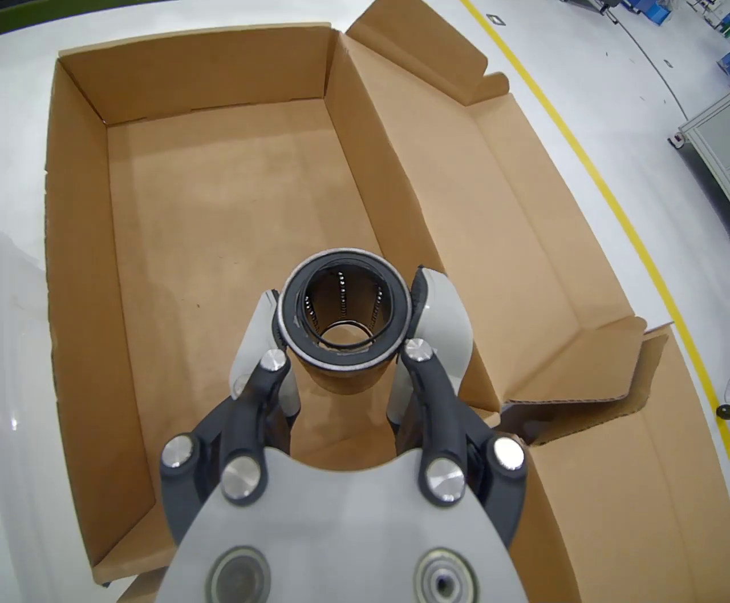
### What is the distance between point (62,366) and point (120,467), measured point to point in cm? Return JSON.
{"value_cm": 6.4}

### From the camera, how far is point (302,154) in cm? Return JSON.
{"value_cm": 25.2}

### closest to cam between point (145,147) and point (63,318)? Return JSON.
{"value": "point (63,318)"}

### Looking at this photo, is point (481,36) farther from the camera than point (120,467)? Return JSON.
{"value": true}

